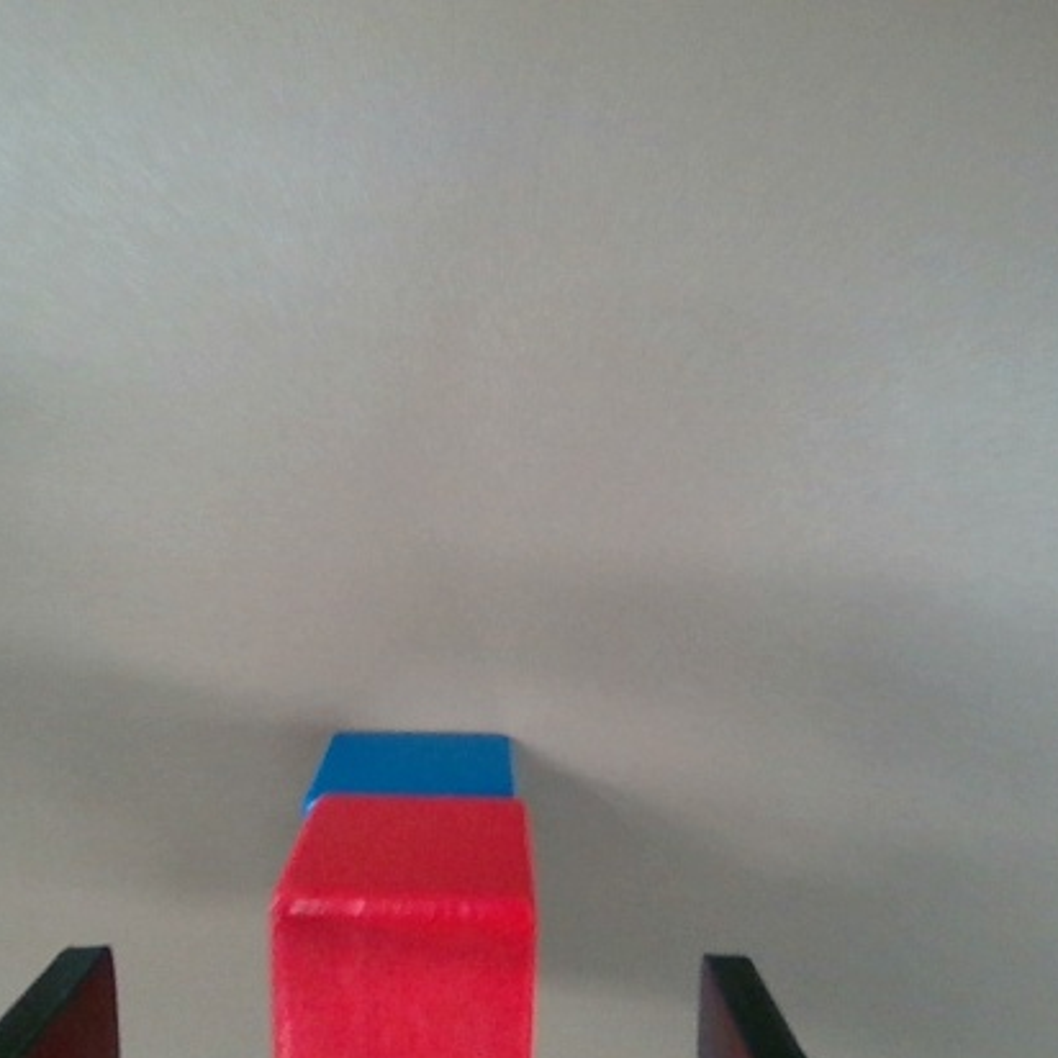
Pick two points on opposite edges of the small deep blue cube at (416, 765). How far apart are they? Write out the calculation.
Physical size: about 5.0 cm
Opposite edges: (314, 773), (511, 758)
Size in the image = sqrt((511 - 314)^2 + (773 - 758)^2) = 198 px
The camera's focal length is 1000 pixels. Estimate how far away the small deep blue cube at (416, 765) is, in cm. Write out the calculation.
Depth = focal length * physical size / size in the image = 1000 * 5.0 / 198 = 25.3 cm
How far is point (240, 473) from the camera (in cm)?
25.9
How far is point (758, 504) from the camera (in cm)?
26.2
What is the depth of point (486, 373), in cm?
25.4
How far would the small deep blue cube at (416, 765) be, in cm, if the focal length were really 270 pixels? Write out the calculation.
Depth = focal length * physical size / size in the image = 270 * 5.0 / 198 = 6.8 cm
